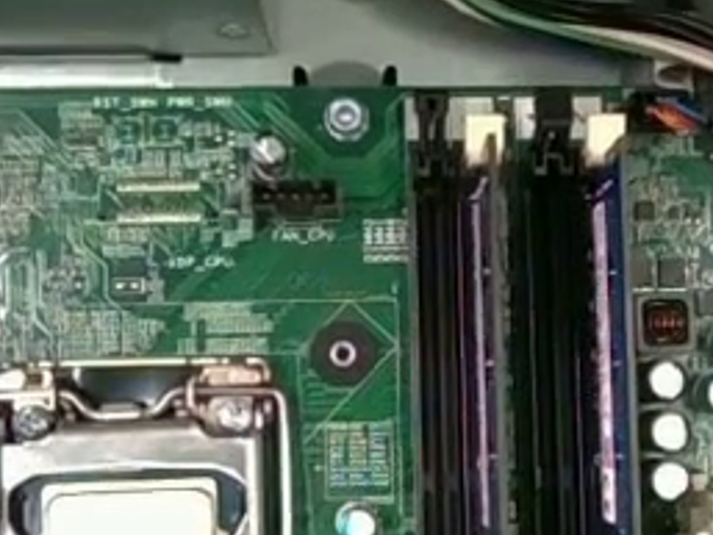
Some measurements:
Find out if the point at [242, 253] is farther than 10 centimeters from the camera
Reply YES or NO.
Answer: YES
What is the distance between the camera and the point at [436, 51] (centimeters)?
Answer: 21.9 centimeters
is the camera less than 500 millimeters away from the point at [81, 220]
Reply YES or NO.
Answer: YES
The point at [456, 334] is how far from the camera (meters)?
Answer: 0.198 meters
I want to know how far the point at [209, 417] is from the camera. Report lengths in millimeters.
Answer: 198 millimeters
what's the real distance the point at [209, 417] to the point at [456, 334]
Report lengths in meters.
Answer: 0.047 meters
